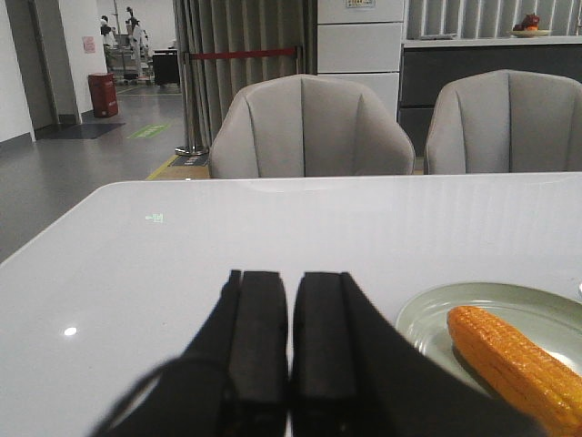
- Give me the range from the camera to the plate at pixel (437, 310). I need it in inches.
- It's about 16.9 inches away.
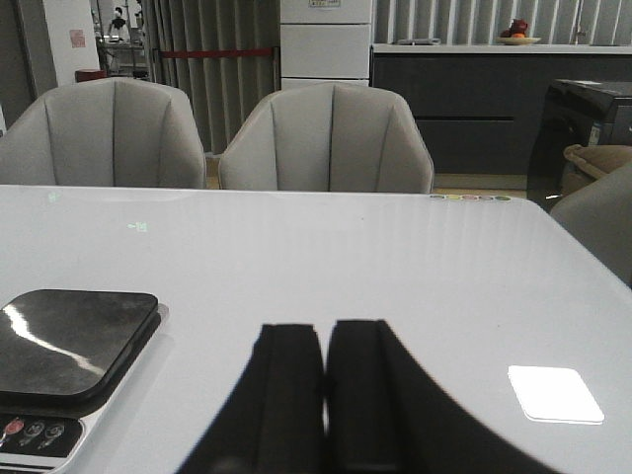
- Give me the range from the camera to the scale at pixel (69, 341). I need it in inches.
- It's about 15.6 inches away.
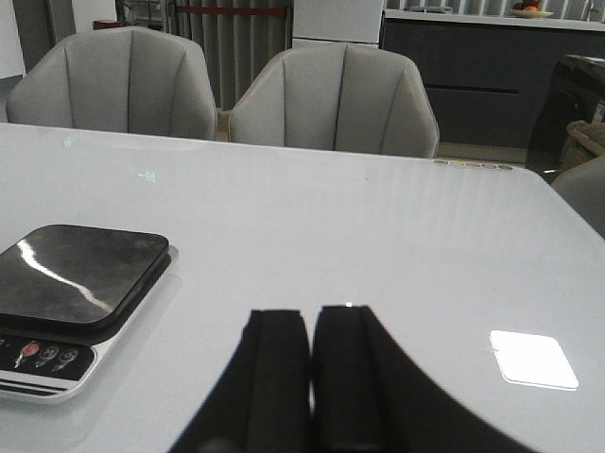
- Give me the range from the camera to the scale at pixel (75, 293). I need it in inches.
- It's about 14.6 inches away.
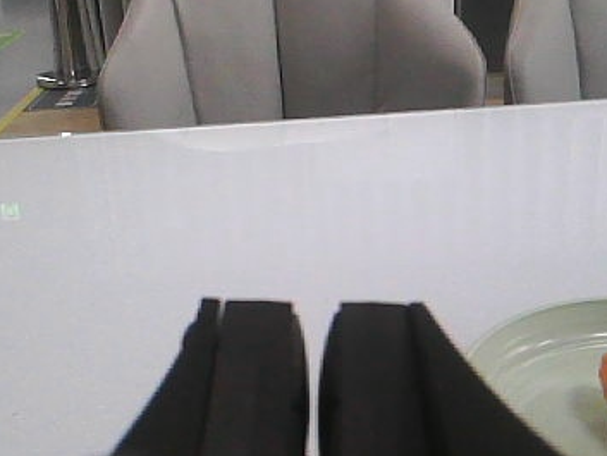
- Give me the range from the camera to the spot at (353, 343). I need it in inches.
- It's about 4.0 inches away.
